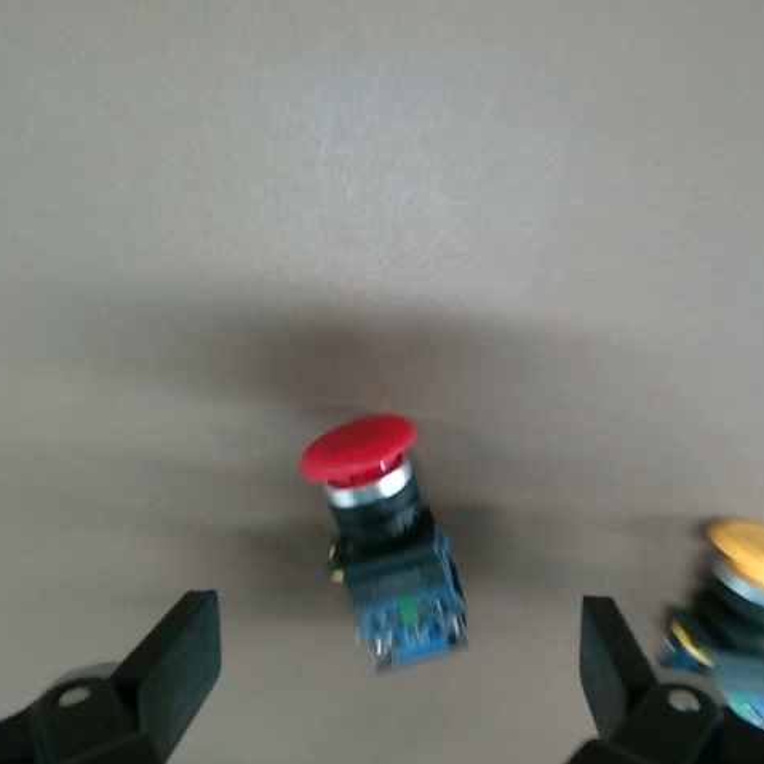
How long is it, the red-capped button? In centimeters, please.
3.9 centimetres.

